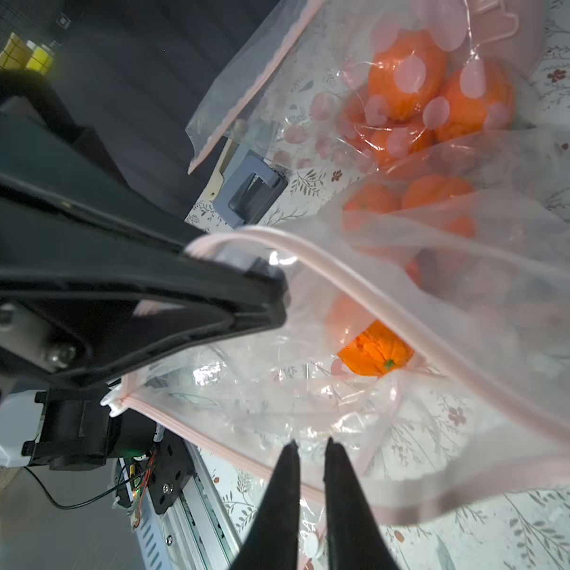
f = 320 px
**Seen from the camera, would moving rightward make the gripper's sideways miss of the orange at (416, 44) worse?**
No.

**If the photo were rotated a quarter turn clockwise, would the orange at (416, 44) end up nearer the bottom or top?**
Bottom.

